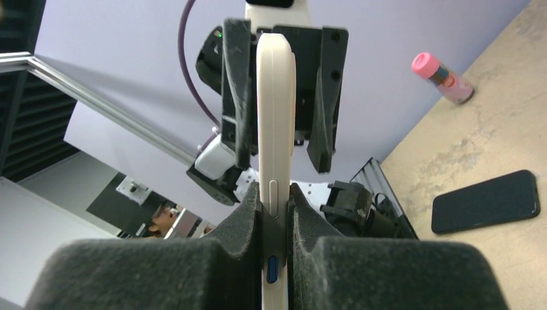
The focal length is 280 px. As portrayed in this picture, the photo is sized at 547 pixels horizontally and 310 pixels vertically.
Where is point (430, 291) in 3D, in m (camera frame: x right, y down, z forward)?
(0.017, 0.015, 0.031)

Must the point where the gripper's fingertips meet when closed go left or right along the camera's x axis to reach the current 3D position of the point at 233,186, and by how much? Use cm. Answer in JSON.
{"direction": "left", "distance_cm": 8.9}

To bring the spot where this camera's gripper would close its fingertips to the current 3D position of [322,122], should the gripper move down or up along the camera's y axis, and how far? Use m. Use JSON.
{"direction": "up", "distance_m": 0.040}

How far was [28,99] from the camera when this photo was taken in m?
2.55

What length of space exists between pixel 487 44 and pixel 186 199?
1002 mm

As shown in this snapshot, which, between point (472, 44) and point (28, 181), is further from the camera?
point (28, 181)

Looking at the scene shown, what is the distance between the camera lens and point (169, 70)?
731 millimetres

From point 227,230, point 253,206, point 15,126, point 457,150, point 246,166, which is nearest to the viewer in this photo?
point 227,230

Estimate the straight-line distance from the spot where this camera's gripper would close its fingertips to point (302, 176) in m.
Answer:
0.68

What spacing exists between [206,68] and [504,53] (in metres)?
0.58

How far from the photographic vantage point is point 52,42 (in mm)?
738

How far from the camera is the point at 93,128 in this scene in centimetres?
96.5

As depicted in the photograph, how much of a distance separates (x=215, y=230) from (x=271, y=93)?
4.7cm

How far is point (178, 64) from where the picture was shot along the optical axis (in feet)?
2.36

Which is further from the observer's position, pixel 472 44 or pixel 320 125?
pixel 472 44

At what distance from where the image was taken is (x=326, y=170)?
171 mm

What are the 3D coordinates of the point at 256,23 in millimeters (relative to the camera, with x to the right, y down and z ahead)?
(-18, -112, 230)

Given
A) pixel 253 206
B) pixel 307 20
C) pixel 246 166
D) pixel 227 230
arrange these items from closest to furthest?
pixel 227 230, pixel 253 206, pixel 246 166, pixel 307 20

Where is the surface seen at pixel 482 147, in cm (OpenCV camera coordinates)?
(33.8, -2.0, 46.1)

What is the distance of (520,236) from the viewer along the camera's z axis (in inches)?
13.19

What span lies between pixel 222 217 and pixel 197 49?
61.5 centimetres

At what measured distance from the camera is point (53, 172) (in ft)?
10.54

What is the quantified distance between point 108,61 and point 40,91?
2627 mm

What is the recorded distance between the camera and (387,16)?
0.62 m

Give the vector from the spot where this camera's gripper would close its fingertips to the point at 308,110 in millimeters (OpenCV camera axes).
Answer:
(28, -58, 94)

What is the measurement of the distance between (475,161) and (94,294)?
1.796ft

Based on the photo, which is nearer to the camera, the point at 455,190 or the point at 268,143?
the point at 268,143
